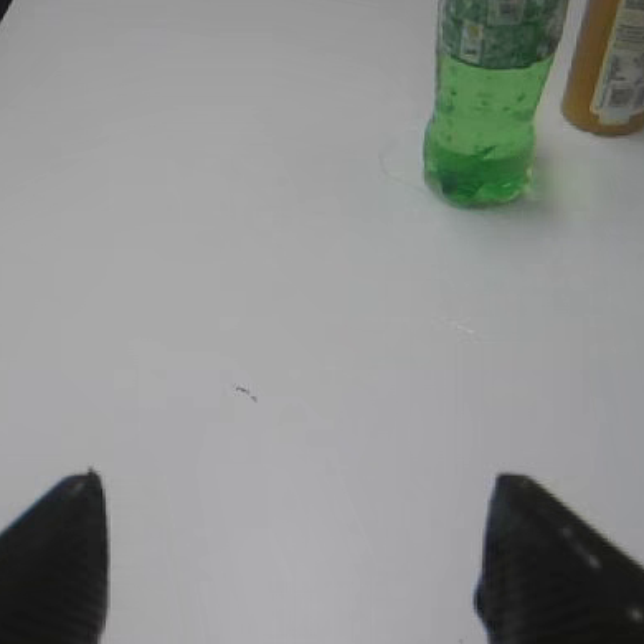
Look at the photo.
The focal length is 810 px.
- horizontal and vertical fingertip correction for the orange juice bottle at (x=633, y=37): 19.0 centimeters right, then 6.1 centimeters up
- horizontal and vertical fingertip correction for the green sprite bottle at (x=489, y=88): 10.1 centimeters right, then 3.9 centimeters up
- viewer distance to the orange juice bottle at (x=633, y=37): 44.6 centimeters
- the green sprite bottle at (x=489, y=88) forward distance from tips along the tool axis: 31.8 centimeters
